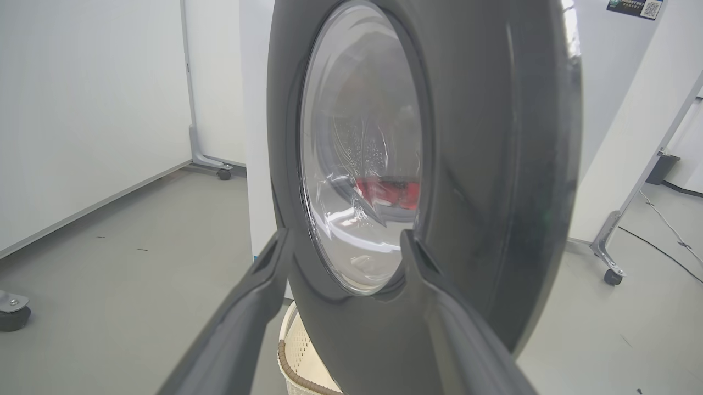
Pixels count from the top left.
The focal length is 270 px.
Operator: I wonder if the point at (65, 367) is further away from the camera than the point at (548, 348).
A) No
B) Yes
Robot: A) No
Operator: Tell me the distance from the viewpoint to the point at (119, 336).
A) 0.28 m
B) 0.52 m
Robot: B) 0.52 m
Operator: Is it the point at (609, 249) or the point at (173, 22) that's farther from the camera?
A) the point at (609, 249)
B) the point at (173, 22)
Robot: A) the point at (609, 249)
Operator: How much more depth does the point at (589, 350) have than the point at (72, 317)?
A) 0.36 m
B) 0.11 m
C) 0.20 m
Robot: B) 0.11 m
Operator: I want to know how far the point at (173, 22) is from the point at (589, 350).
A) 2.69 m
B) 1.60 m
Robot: B) 1.60 m
